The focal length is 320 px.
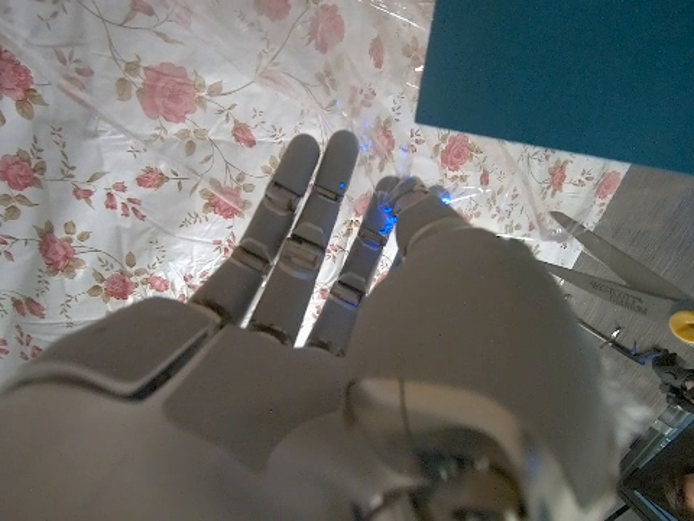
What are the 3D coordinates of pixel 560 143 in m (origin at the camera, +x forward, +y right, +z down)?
(0.093, 0.061, -0.031)

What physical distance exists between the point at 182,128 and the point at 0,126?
9.36 inches

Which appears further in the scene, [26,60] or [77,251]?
[77,251]

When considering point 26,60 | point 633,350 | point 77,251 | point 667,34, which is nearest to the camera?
point 667,34

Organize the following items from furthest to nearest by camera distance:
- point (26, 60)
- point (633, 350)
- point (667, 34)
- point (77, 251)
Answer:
point (633, 350) → point (77, 251) → point (26, 60) → point (667, 34)

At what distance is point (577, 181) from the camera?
0.949m

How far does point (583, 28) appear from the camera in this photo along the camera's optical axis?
0.082 metres

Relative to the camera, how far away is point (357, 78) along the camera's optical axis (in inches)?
24.22

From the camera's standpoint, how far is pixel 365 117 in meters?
0.650

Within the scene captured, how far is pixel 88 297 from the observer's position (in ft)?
1.955

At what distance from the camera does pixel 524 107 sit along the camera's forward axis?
9.4cm

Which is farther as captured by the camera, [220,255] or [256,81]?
[220,255]

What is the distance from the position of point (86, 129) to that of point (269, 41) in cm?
31.0

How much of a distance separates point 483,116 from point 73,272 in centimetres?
71.0

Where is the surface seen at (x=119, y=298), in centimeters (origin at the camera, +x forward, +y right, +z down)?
(61.4, -43.4, 6.8)

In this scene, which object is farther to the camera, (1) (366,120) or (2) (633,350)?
(2) (633,350)

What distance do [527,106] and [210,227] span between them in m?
0.621

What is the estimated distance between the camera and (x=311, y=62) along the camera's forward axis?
57.7 centimetres

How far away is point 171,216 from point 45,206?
0.179 meters

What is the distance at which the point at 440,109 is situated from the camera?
4.11 inches

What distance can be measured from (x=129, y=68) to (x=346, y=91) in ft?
1.138

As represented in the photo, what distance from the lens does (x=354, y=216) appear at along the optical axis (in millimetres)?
738

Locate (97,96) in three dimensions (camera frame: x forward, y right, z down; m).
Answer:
(0.486, -0.369, -0.223)
